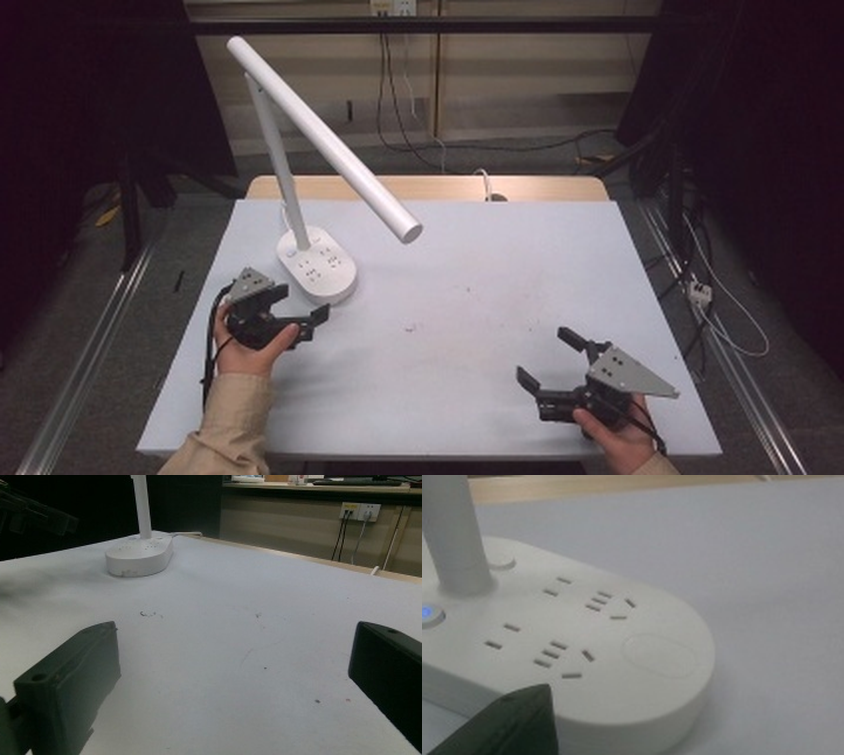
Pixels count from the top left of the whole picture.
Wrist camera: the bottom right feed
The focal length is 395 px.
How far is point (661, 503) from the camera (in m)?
0.354
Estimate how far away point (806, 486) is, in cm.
44.3
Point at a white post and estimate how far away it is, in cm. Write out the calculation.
Position in the image: (451, 521)
Edges: (423, 530), (474, 517)
Size in pixels = sqrt((474 - 423)^2 + (530 - 517)^2) = 53 px
True size ≈ 2.1 cm
Distance from the camera = focal length * true size / size in pixels = 395 * 2.1 / 53 = 15.7 cm
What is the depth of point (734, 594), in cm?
27.5
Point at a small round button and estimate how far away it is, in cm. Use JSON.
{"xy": [426, 617], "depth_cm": 17.0}
